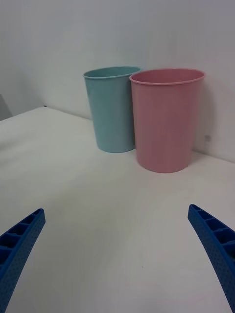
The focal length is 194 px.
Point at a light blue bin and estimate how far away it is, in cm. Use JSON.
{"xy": [110, 110], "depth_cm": 51.3}
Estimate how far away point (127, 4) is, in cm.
49.9
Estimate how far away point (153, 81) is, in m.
0.50
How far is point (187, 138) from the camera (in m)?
0.45
